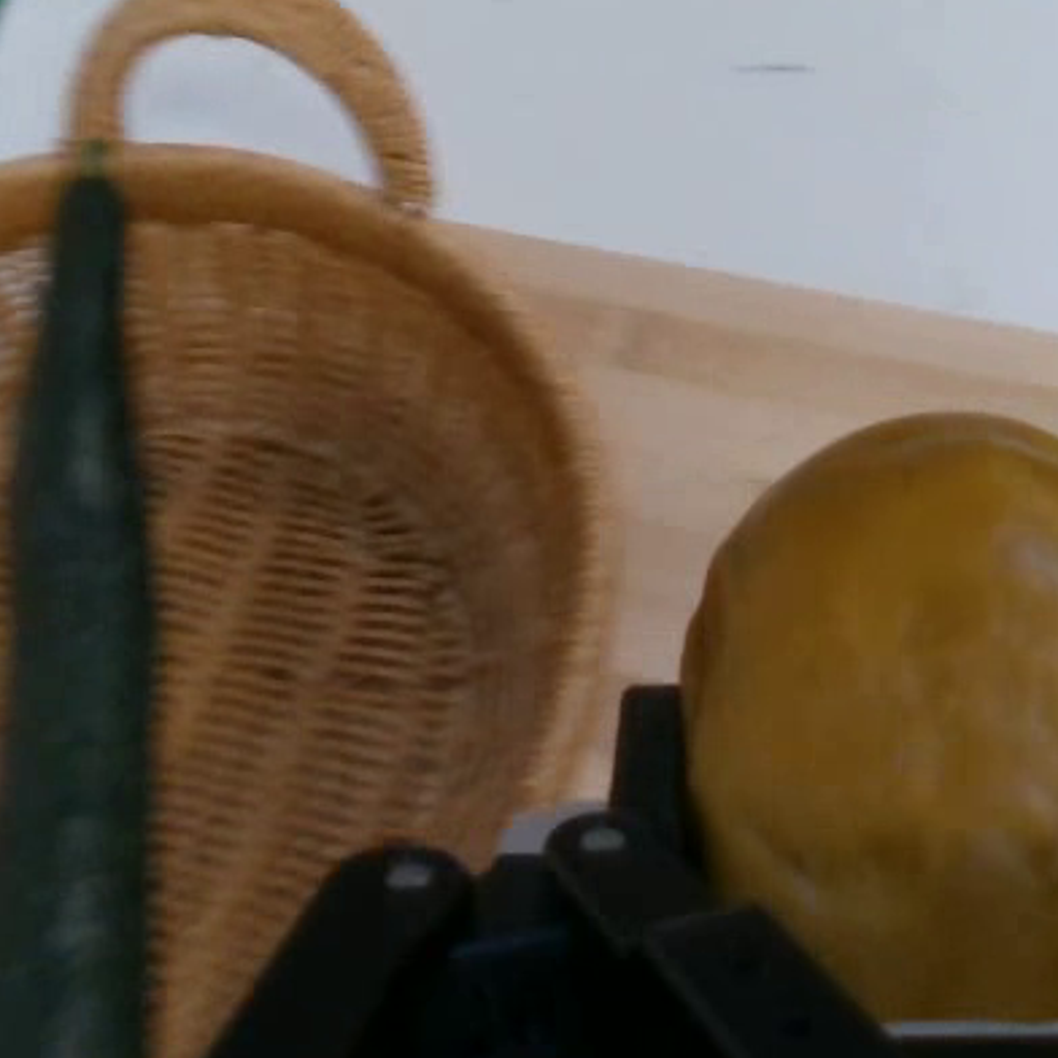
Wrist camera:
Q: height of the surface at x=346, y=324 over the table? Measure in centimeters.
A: 4.1
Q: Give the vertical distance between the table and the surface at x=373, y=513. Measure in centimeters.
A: 1.7
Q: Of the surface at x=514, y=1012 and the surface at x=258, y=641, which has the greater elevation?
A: surface at x=514, y=1012
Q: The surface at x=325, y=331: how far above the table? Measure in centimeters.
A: 3.7
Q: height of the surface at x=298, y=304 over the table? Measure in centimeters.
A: 4.4
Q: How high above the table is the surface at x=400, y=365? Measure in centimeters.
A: 3.5
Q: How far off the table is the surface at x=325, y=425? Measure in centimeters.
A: 2.1
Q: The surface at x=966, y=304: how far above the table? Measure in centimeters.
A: 0.0
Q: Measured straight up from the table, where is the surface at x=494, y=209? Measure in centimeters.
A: 0.0
